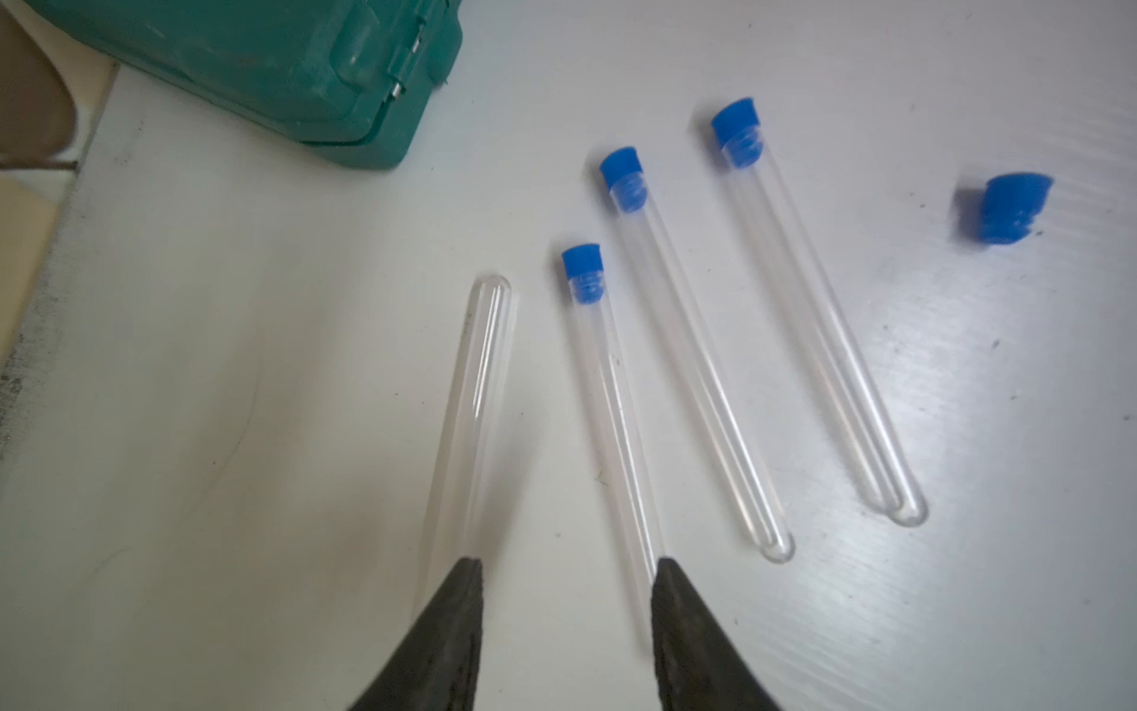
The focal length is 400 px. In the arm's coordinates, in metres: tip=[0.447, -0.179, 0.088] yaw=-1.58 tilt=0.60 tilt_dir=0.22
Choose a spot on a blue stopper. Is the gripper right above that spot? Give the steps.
Blue stopper: pixel (1016, 194)
Going straight down, the gripper lands at: (593, 506)
Gap right in the picture ≈ 0.154 m
Gap up in the picture ≈ 0.109 m
Picture right, in the arm's axes = (cos(yaw), sin(yaw)) = (cos(-1.58), sin(-1.58)) = (-0.009, -1.000)
Picture up, in the arm's axes = (-sin(yaw), cos(yaw)) = (1.000, -0.009)
Move = gap right × picture right + gap up × picture up = 0.154 × (-0.009, -1.000) + 0.109 × (1.000, -0.009) = (0.108, -0.155) m
Target = tip + move = (0.447, -0.179) + (0.108, -0.155) = (0.555, -0.334) m
Length of the move = √(0.108² + (-0.155)²) = 0.189 m
Lined up (within 0.02 m)? 0.189 ≥ 0.02, so no
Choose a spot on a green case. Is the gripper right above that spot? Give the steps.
Green case: pixel (329, 70)
Going straight down, the gripper lands at: (593, 506)
Gap right in the picture ≈ -0.083 m
Gap up in the picture ≈ 0.145 m
Picture right, in the arm's axes = (cos(yaw), sin(yaw)) = (cos(-1.58), sin(-1.58)) = (-0.009, -1.000)
Picture up, in the arm's axes = (-sin(yaw), cos(yaw)) = (1.000, -0.009)
Move = gap right × picture right + gap up × picture up = -0.083 × (-0.009, -1.000) + 0.145 × (1.000, -0.009) = (0.146, 0.082) m
Target = tip + move = (0.447, -0.179) + (0.146, 0.082) = (0.593, -0.097) m
Length of the move = √(0.146² + 0.082²) = 0.167 m
Lined up (within 0.02 m)? 0.167 ≥ 0.02, so no
